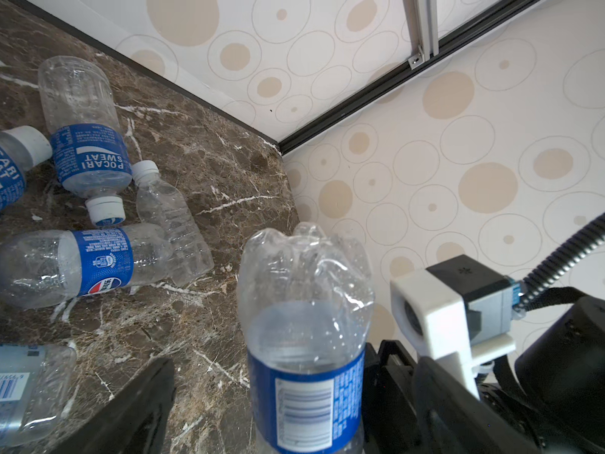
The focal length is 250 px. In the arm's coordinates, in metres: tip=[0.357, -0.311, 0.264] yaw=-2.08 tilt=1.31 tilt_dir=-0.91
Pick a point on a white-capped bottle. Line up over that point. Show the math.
White-capped bottle: at (92, 156)
Going straight down, the gripper lands at: (268, 377)
Offset right in the picture ~ -0.062 m
Offset up in the picture ~ 0.187 m
Picture right, in the arm's axes = (cos(yaw), sin(yaw)) = (cos(-2.08), sin(-2.08)) = (-0.487, -0.873)
Picture up, in the arm's axes = (-sin(yaw), cos(yaw)) = (0.873, -0.487)
Move = offset right * picture right + offset up * picture up = -0.062 * (-0.487, -0.873) + 0.187 * (0.873, -0.487) = (0.193, -0.037) m
New position = tip + move = (0.357, -0.311) + (0.193, -0.037) = (0.550, -0.348) m
Distance to move = sqrt(0.193**2 + (-0.037)**2) = 0.197 m
Lined up before moving (within 0.02 m)? 0.197 >= 0.02, so no
